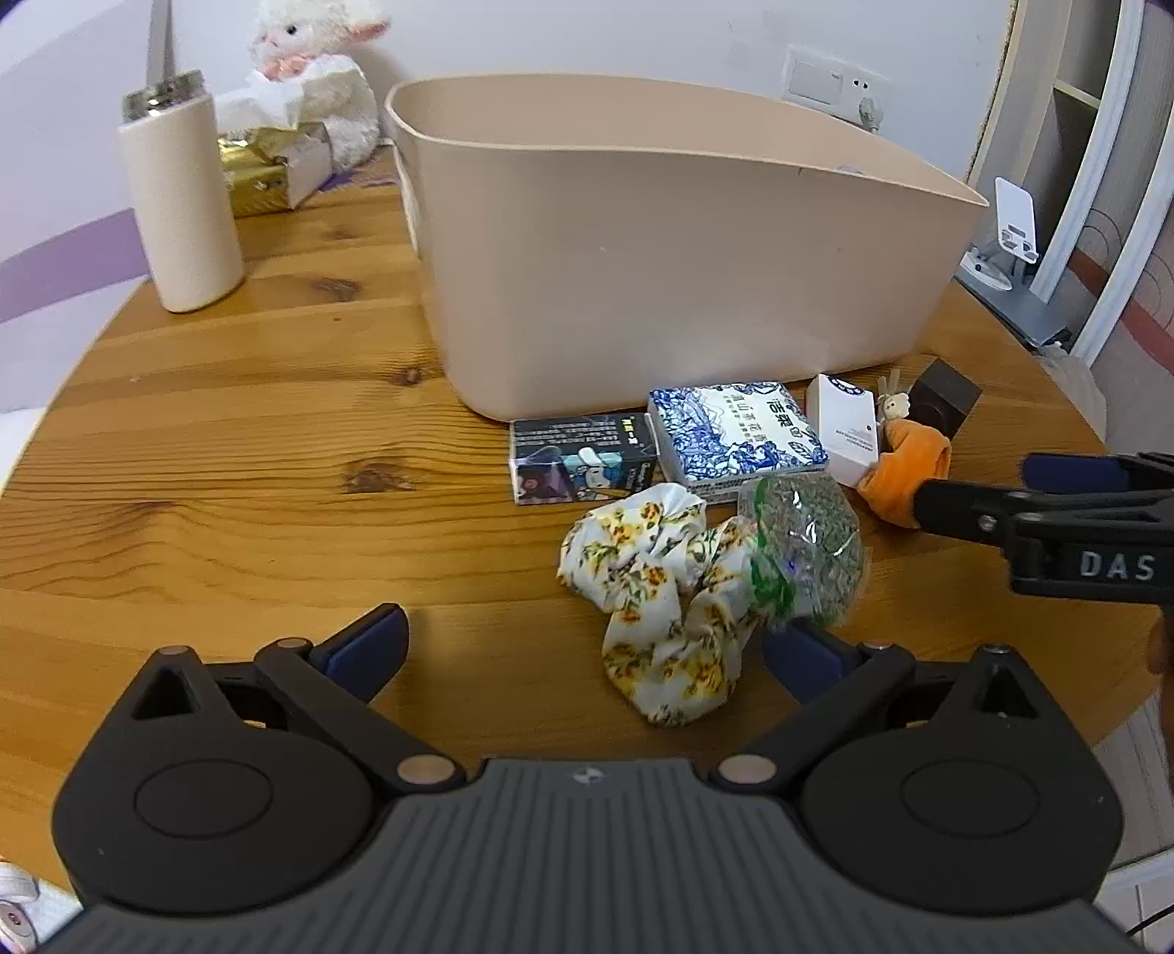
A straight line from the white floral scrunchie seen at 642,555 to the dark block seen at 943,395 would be 0.182 metres long.
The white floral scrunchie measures 0.046 metres across.
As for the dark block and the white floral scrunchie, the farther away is the dark block.
